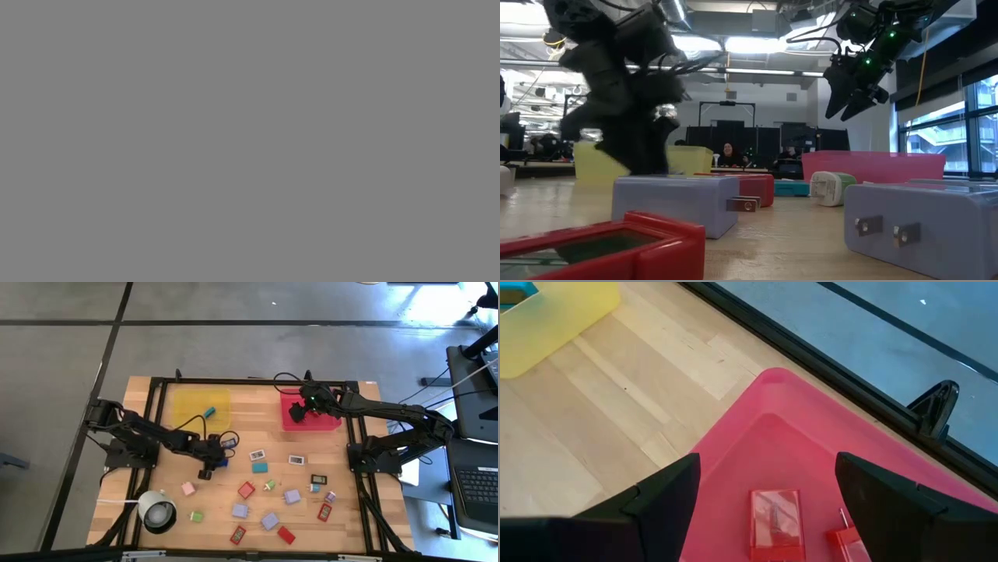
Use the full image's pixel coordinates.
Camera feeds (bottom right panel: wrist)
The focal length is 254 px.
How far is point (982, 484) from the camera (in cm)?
24.6
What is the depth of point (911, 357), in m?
1.372
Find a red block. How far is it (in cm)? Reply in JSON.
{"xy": [774, 521], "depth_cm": 20.8}
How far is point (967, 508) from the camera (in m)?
0.061
